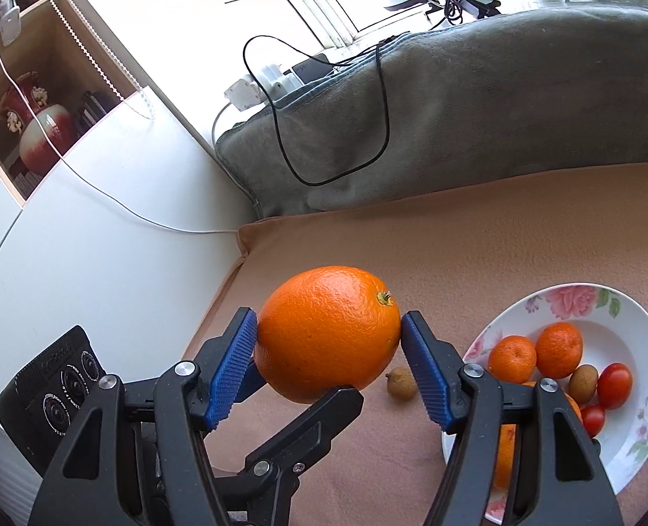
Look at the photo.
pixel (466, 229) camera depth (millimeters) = 281
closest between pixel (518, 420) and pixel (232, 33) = pixel (518, 420)
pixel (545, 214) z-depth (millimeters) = 222
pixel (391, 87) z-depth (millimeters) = 242
